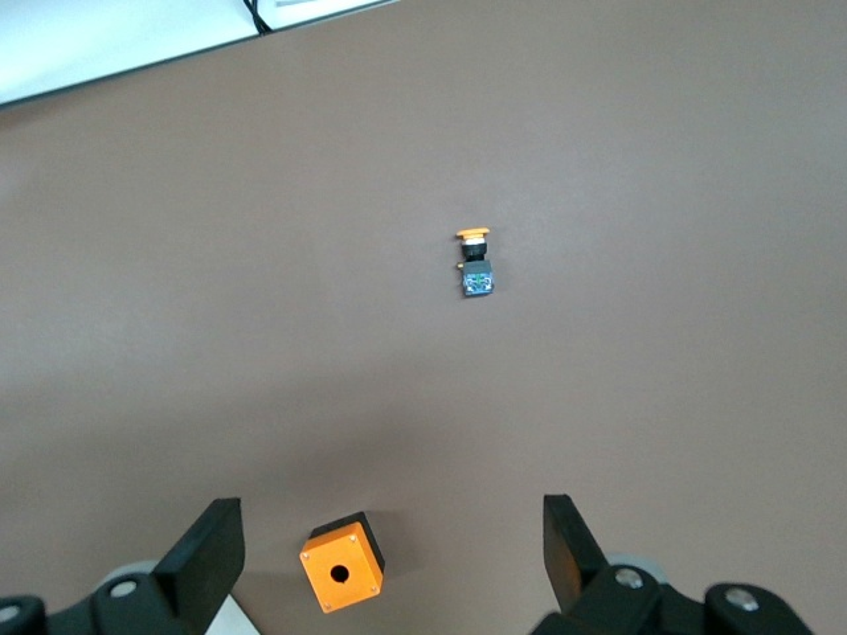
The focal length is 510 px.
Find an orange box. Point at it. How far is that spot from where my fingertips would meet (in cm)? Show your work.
Where the fingertips would meet: pixel (393, 505), depth ~ 16.4 cm
Orange box: pixel (342, 561), depth ~ 58.8 cm
Forward = object depth - fingertip depth = 58.8 - 16.4 = 42.4 cm
Right of the fingertips ~ -8.7 cm
Down from the fingertips ~ 22.0 cm
Straight-line distance = sqrt(forward**2 + right**2 + down**2) = sqrt(42.4**2 + (-8.7)**2 + 22.0**2) = 48.6 cm
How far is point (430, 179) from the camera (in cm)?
62.3
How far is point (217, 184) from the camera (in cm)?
63.1
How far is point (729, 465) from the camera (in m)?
0.63
